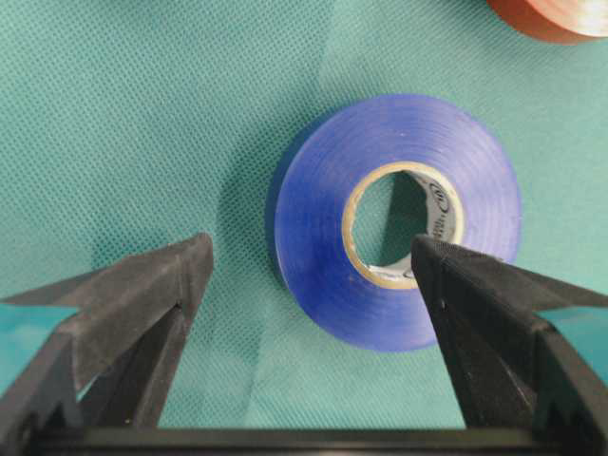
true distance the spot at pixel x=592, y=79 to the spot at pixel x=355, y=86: 0.082 m
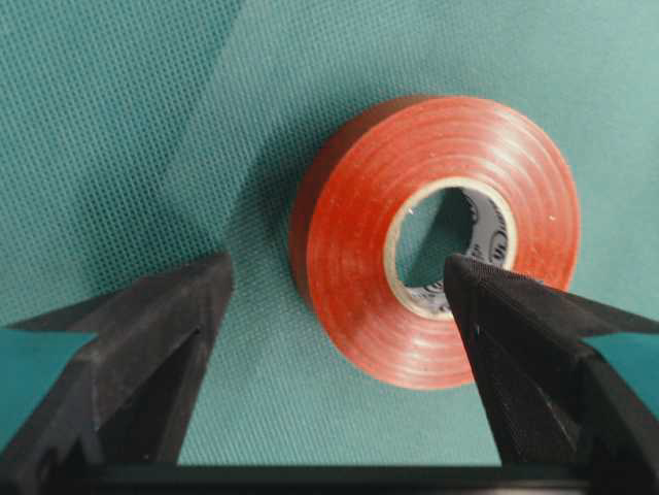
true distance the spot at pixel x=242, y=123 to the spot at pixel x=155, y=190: 0.026 m
